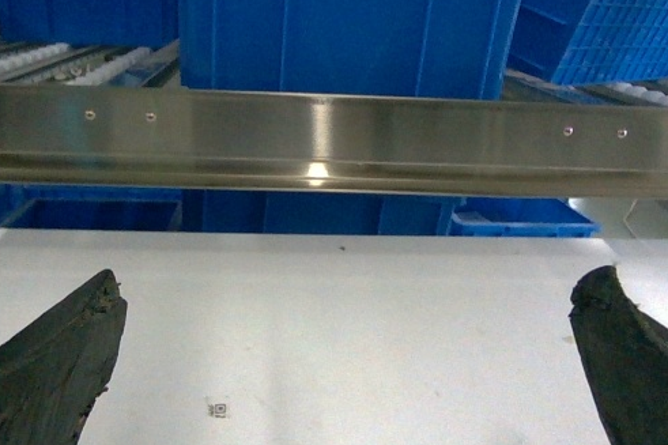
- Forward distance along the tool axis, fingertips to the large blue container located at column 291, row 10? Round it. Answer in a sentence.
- The approach depth from the fingertips to the large blue container located at column 291, row 10 is about 17 in.
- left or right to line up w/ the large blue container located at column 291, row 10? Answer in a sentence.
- Measured against the claw, the large blue container located at column 291, row 10 lies left.
